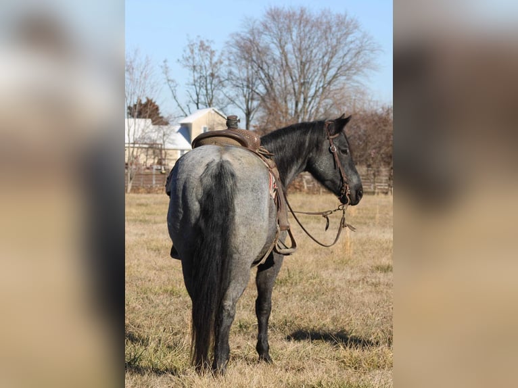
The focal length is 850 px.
Question: Depth to the blue roan horse, please.
(A) 4.86m
(B) 9.14m
(C) 17.17m
(D) 32.26m
Answer: A

